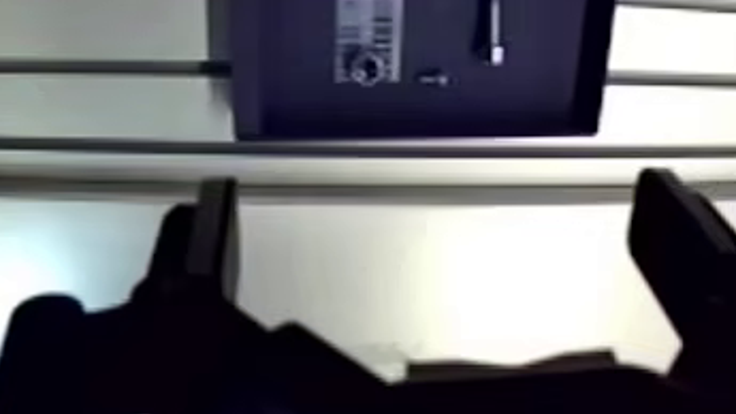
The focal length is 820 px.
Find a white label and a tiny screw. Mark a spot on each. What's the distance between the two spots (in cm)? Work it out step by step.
White label: at (370, 24), depth ≈ 44.9 cm
Tiny screw: at (436, 75), depth ≈ 45.8 cm
Gap across the image ≈ 4.7 cm
Depth gap = 45.8 − 44.9 = 0.9 cm
Straight-line distance = √(gap across the image² + depth gap²) = √(4.7² + 0.9²) = 4.8 cm
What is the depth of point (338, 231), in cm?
49.6
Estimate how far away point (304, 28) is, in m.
0.449
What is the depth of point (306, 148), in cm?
48.5
